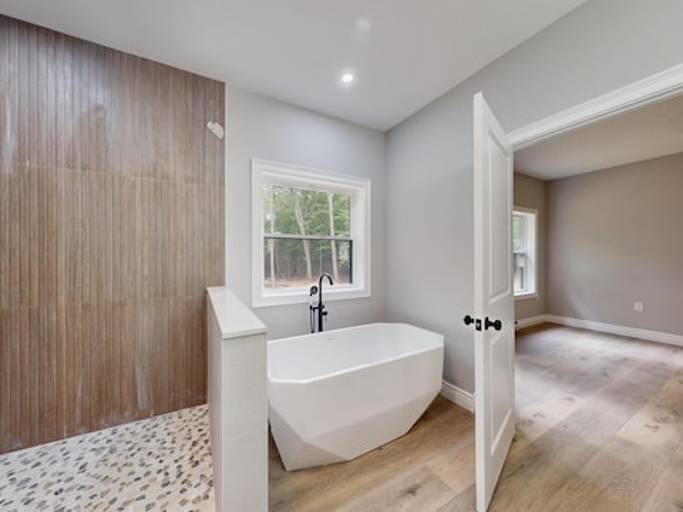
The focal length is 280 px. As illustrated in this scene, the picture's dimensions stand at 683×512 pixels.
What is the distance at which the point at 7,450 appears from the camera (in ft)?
4.72

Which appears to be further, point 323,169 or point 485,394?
point 323,169

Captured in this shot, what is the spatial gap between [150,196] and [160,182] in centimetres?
12

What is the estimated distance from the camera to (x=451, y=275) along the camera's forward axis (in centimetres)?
238

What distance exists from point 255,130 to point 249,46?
23.5 inches

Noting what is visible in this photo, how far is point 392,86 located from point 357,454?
8.56 ft

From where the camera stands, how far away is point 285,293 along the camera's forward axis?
2463mm

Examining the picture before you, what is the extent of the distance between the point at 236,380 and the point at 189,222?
4.80 ft

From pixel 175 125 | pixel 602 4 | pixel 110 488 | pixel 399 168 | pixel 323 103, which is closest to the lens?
pixel 110 488

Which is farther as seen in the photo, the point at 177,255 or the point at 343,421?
the point at 177,255

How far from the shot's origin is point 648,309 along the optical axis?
4.27 metres

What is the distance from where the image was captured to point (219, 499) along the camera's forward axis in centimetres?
105

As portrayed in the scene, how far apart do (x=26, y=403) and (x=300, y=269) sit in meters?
2.02

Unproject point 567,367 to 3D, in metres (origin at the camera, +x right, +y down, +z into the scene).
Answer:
(2.29, 1.16, 3.15)

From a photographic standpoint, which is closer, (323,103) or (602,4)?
(602,4)

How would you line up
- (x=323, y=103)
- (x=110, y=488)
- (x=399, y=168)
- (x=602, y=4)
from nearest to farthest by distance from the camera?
(x=110, y=488), (x=602, y=4), (x=323, y=103), (x=399, y=168)

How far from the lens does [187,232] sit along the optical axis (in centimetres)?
198

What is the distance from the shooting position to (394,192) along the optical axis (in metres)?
2.91

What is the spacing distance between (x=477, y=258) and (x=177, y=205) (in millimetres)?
1965

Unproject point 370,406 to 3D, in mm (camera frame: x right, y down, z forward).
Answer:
(155, 895, 1693)

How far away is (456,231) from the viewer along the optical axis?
2333 millimetres

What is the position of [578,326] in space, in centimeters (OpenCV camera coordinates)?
(369, 111, 483)

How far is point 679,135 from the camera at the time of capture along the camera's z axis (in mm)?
3448
